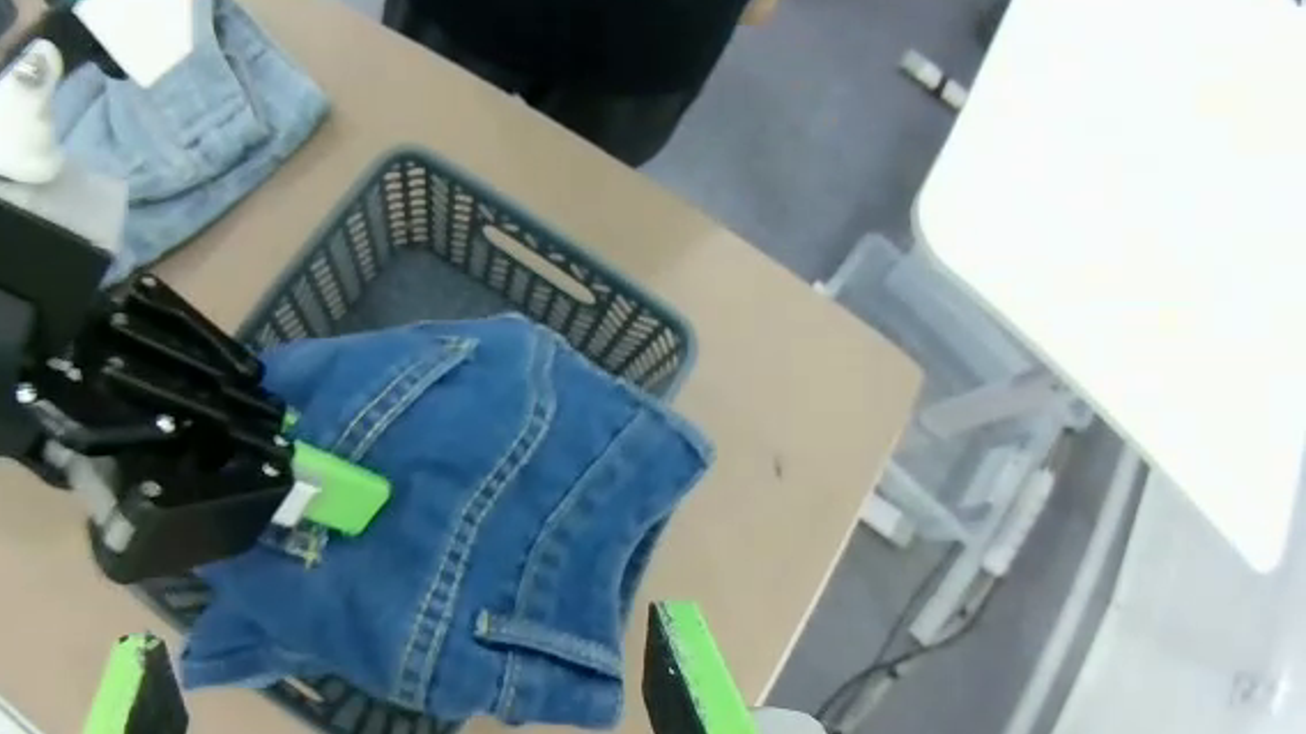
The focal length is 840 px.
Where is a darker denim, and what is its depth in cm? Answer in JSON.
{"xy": [481, 601], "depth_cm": 28.7}
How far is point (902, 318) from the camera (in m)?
1.561
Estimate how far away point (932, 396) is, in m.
1.568
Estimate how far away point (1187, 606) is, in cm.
127.0
